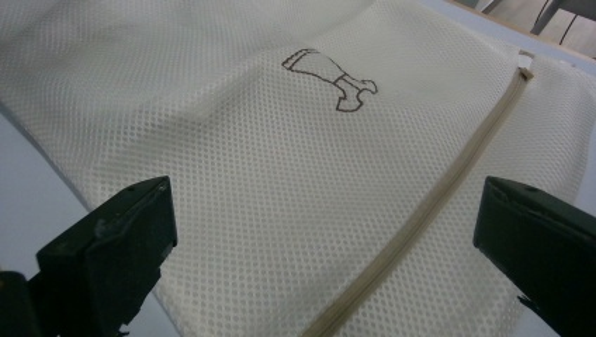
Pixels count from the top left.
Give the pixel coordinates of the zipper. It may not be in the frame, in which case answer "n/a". (435, 204)
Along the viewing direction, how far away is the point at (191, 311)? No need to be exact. 155 millimetres
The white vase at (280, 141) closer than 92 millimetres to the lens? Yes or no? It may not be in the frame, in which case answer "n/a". n/a
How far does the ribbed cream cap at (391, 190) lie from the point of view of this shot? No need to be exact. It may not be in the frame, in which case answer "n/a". n/a
